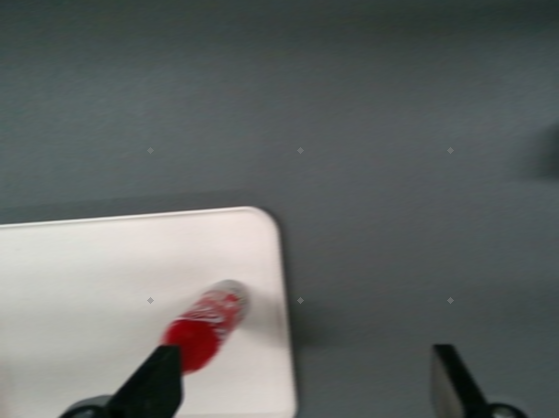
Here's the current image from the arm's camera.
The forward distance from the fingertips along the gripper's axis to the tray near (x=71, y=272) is 32.6 centimetres.
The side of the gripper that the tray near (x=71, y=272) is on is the left.
